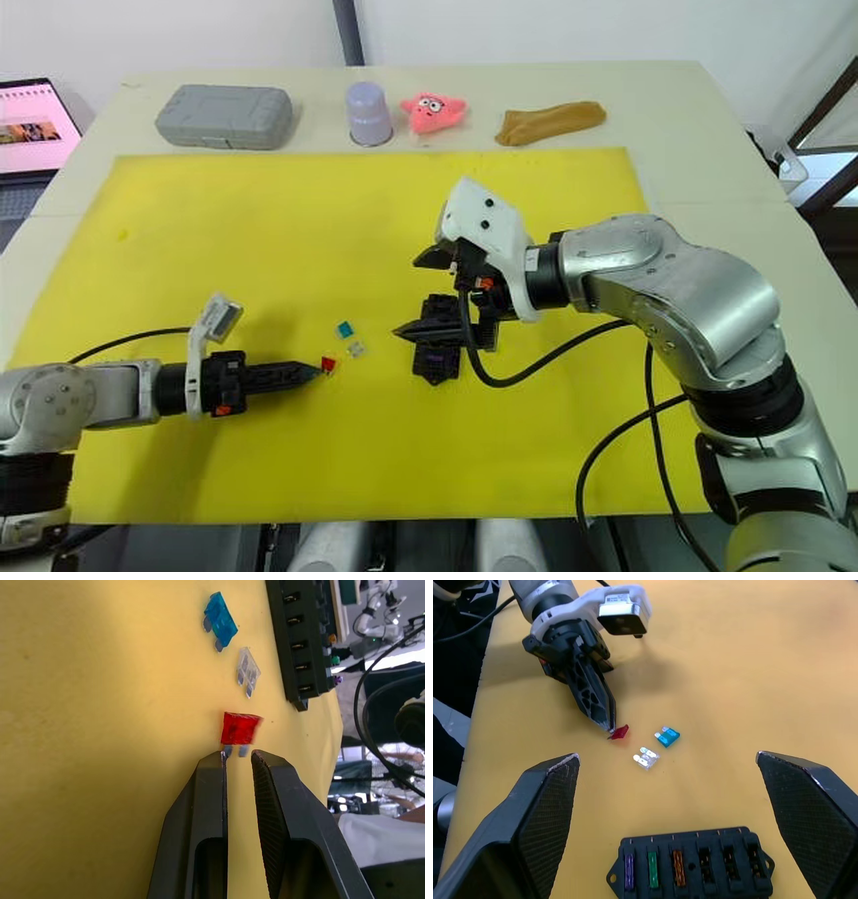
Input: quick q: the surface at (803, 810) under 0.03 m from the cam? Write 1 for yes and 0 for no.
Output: 0
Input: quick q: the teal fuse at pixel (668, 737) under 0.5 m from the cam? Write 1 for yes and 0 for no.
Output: 1
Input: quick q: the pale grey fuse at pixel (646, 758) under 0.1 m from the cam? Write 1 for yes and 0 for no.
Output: 0
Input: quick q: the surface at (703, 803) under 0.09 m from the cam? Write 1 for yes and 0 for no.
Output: 0
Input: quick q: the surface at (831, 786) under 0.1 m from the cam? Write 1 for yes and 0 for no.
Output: 1
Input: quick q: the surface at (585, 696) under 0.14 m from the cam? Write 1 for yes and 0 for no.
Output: 0
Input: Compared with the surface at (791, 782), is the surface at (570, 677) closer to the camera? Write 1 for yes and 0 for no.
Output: 0
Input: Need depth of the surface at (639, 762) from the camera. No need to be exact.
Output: 0.23 m
